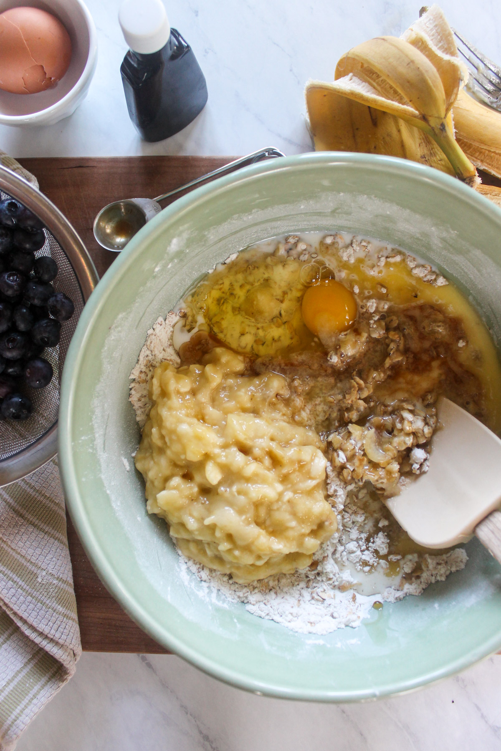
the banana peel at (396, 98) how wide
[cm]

9.4 cm

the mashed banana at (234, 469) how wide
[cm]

14.0 cm

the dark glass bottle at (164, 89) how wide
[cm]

5.2 cm

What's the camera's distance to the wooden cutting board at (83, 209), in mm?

463 mm

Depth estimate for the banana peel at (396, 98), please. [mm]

410 mm

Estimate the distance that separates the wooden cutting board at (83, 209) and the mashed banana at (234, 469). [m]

0.198 m

